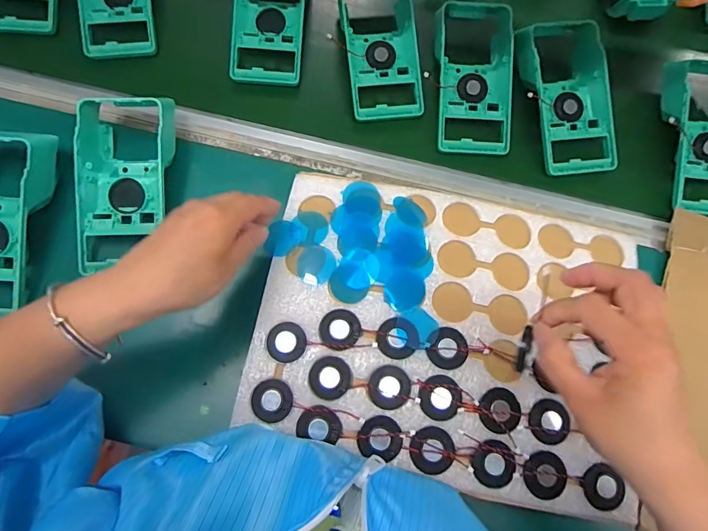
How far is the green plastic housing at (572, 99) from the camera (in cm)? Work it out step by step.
Endpoints: (558, 21), (577, 174)
Actual size ≈ 17.3 cm
Size in pixels = √((577 - 558)² + (174 - 21)²) = 154 px
Focal length ≈ 430 px
Depth = focal length × actual size / size in pixels = 430 × 17.3 / 154 = 48.3 cm
